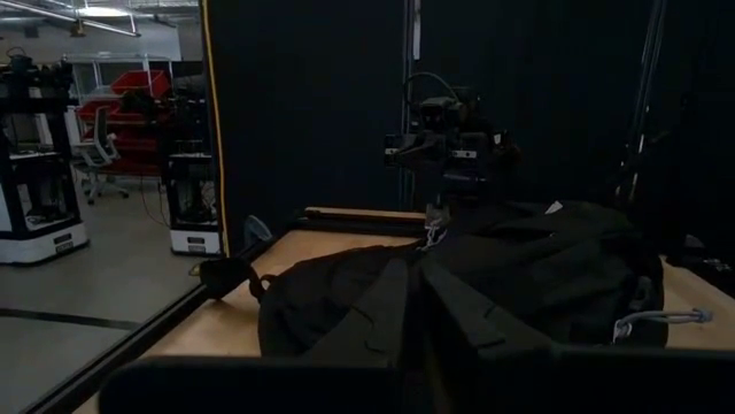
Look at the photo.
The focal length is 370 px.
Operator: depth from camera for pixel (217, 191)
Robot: 1.654 m from the camera.
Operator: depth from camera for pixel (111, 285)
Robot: 2.499 m from the camera.
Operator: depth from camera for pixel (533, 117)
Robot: 1.305 m from the camera.
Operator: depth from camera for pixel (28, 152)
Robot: 2.893 m from the camera.
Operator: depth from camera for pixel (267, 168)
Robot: 1.558 m from the camera.
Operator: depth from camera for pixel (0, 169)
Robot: 2.646 m from the camera.
